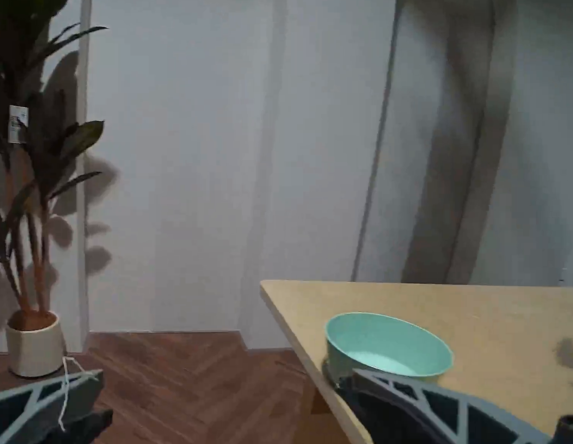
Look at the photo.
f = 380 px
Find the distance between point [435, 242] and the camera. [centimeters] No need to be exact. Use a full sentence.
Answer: The depth of point [435, 242] is 228 cm.
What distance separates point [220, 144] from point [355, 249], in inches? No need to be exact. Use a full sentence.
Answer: The distance separating point [220, 144] and point [355, 249] is roughly 32 in.
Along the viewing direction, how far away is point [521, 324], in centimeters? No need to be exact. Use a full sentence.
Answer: Point [521, 324] sits 56 cm from the camera.
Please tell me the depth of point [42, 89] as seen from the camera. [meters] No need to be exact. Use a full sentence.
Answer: Point [42, 89] is at a depth of 1.27 m.
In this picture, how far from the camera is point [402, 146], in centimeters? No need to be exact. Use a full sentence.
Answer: Seen from the camera, point [402, 146] lies at a depth of 206 cm.
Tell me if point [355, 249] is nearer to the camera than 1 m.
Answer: no
